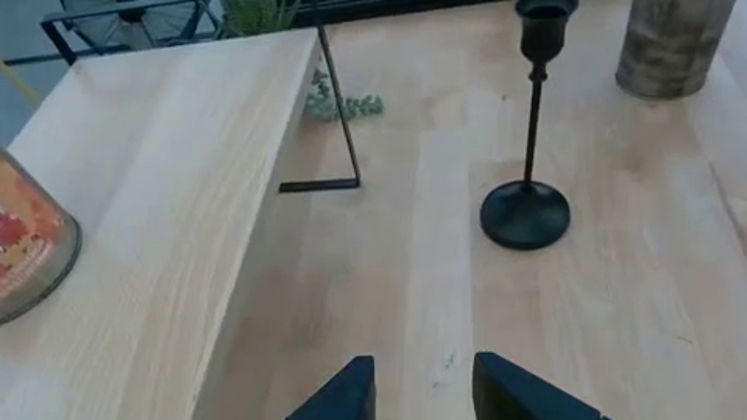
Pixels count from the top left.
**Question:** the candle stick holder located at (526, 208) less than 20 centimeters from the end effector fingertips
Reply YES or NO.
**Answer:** NO

